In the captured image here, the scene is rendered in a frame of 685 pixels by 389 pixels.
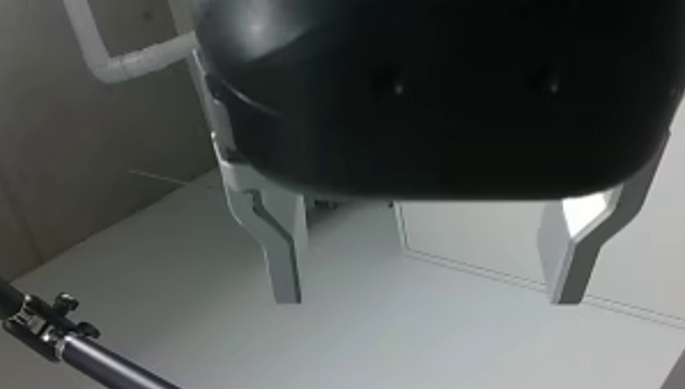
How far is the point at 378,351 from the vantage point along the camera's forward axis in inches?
64.43

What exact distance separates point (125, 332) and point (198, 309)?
0.685 feet

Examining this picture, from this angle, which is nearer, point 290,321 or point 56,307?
point 56,307

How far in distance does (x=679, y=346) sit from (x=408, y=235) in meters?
0.75

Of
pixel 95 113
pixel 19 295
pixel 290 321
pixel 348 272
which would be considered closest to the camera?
pixel 19 295

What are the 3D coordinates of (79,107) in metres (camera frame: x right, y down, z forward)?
(-0.895, -0.294, 2.462)

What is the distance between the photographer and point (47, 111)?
2.39 metres

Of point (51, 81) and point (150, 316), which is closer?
point (150, 316)

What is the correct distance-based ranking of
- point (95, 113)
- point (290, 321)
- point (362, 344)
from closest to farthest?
point (362, 344) → point (290, 321) → point (95, 113)

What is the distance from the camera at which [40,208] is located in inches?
95.92

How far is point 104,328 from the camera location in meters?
1.98

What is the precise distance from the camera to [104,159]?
2560 mm

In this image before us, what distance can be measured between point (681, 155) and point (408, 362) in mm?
724

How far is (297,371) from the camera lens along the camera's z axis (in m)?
1.63

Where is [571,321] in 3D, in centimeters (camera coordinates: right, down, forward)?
(53.6, 29.5, 159.9)

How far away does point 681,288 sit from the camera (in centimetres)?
146.6

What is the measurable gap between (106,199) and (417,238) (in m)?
1.26

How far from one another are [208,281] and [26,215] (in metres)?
0.77

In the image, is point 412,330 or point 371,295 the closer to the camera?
point 412,330

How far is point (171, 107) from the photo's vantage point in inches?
105.91

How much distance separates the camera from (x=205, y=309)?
1951mm

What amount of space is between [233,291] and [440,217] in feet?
2.10

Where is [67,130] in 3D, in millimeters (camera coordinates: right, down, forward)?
(-932, -215, 2453)
